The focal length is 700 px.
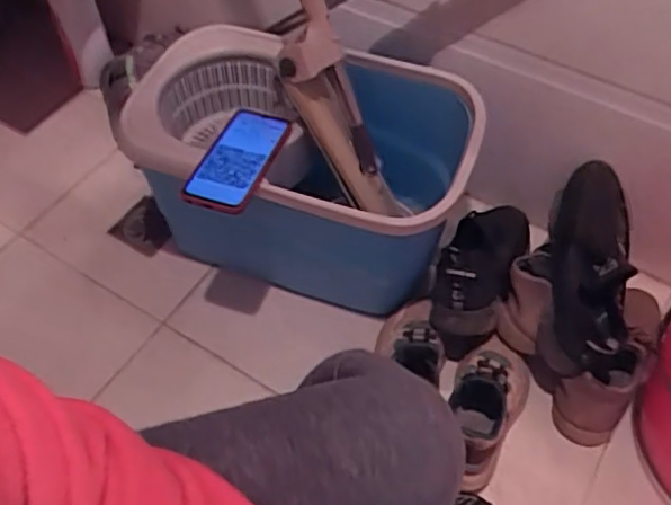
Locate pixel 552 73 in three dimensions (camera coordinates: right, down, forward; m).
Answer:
(0.292, -0.241, 0.943)

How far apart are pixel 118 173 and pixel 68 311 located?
0.900ft

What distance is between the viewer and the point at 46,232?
1.130m

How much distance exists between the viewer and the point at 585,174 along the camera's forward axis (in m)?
0.972

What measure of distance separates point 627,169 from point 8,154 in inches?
40.42

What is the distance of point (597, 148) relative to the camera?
97.8cm

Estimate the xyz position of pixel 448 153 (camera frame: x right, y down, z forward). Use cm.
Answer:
(16.8, -14.6, 103.5)

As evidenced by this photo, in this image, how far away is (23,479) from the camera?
1.050 feet

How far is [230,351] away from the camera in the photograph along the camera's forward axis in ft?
3.327

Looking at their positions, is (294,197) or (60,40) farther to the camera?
(60,40)

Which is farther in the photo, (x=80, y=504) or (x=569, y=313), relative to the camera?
(x=569, y=313)

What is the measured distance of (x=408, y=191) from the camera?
1124mm

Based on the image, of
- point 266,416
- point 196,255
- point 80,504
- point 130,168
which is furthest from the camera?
point 130,168

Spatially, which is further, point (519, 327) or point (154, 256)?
point (154, 256)

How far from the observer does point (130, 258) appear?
3.613 feet

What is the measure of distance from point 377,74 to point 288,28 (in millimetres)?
140

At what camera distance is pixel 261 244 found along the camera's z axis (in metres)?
0.971

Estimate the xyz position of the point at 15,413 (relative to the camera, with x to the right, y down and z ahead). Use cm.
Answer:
(-14.7, 7.3, 32.0)

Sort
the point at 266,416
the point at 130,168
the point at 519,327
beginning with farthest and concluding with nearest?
the point at 130,168 > the point at 519,327 > the point at 266,416

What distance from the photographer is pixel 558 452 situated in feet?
3.039

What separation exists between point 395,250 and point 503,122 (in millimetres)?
313

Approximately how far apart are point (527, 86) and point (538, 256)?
0.779ft

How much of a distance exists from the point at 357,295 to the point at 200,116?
0.359m
